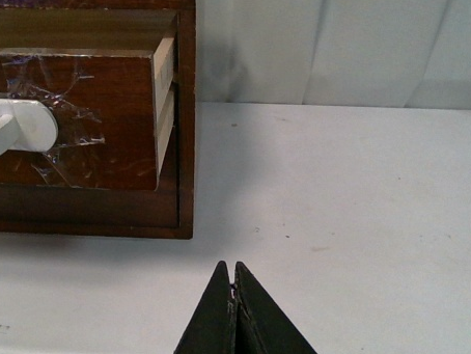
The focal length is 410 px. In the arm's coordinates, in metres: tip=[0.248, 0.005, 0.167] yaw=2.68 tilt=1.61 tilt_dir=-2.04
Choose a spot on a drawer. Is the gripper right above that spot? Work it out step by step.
Drawer: pixel (99, 66)
Where the gripper would land: below the picture
Offset right in the picture ≈ -0.049 m
Offset up in the picture ≈ 0.124 m
Picture right, in the arm's axes = (cos(yaw), sin(yaw)) = (cos(2.68), sin(2.68)) = (-0.895, 0.445)
Picture up, in the arm's axes = (-sin(yaw), cos(yaw)) = (-0.445, -0.895)
Move = offset right * picture right + offset up * picture up = -0.049 * (-0.895, 0.445) + 0.124 * (-0.445, -0.895) = (-0.011, -0.133) m
Target = tip + move = (0.248, 0.005) + (-0.011, -0.133) = (0.237, -0.128) m
Distance to move = sqrt((-0.011)^2 + (-0.133)^2) = 0.133 m
Lined up (within 0.02 m)? 0.133 >= 0.02, so no
